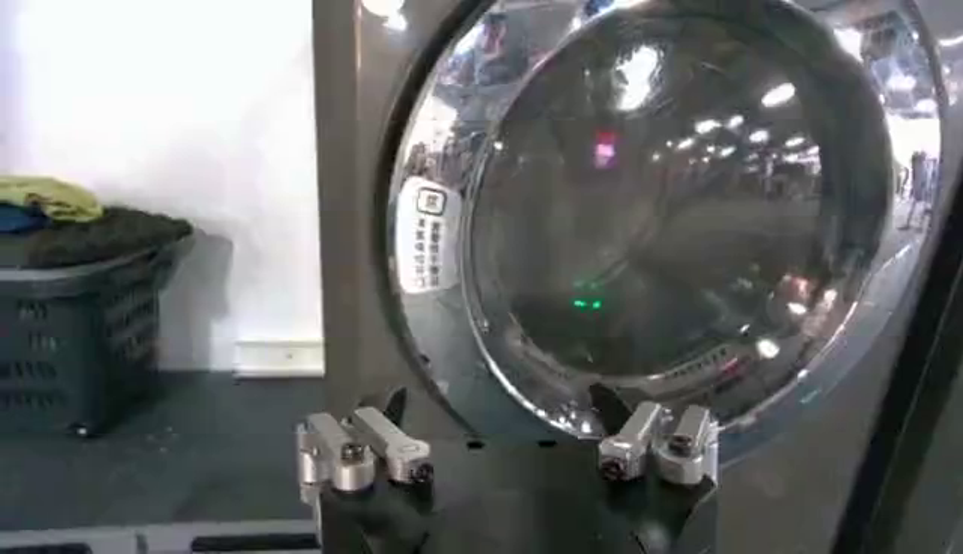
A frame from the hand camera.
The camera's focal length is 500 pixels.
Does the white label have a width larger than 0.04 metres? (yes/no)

yes

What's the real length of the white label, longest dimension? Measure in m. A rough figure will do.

0.09 metres

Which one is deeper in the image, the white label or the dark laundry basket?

the dark laundry basket

